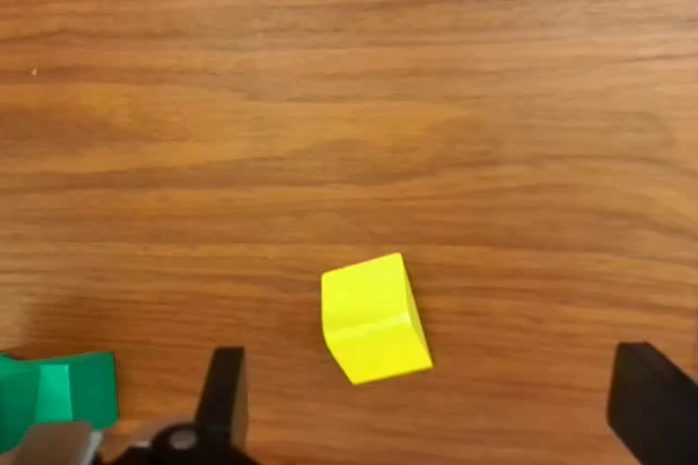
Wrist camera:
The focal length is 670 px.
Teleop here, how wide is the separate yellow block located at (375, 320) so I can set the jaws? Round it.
3 centimetres

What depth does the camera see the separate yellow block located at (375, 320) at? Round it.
21 centimetres

